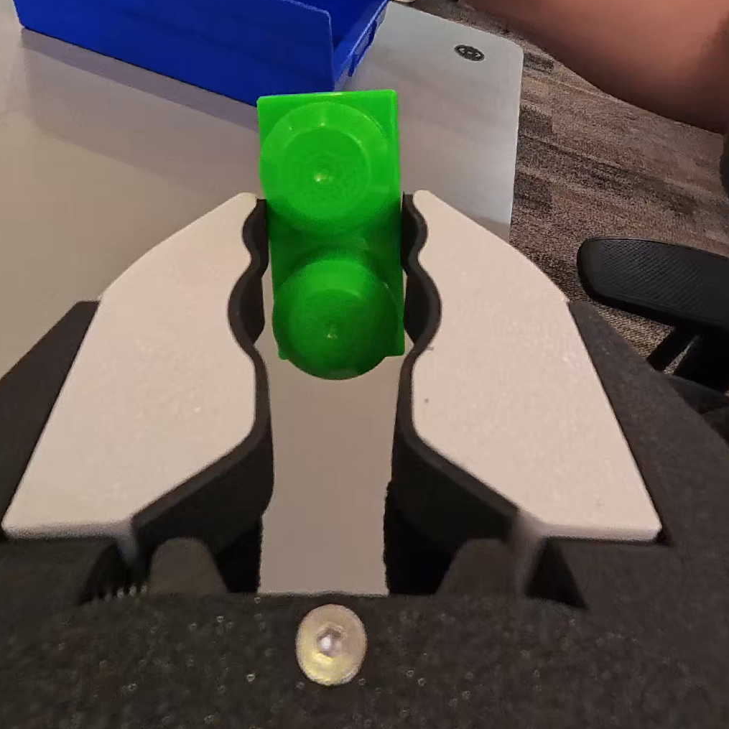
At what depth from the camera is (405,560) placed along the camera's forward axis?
28.0cm

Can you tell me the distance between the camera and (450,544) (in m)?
0.080

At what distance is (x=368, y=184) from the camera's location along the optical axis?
0.107 m

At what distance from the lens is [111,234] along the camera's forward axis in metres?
0.337

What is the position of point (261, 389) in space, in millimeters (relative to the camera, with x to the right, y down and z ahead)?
(-14, 2, 81)

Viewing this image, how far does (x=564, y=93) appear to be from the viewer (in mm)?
2140

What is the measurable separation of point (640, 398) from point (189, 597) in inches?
2.35

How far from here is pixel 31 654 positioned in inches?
2.11

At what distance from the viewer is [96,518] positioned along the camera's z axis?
0.217ft

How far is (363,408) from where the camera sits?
1.037 ft

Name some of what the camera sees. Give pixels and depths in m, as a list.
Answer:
- green two-stud block (328, 224): 0.112 m
- blue bin (173, 15): 0.387 m
- black chair (696, 299): 0.460 m

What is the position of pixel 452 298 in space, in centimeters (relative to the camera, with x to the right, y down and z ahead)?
(1.4, -1.2, 9.5)
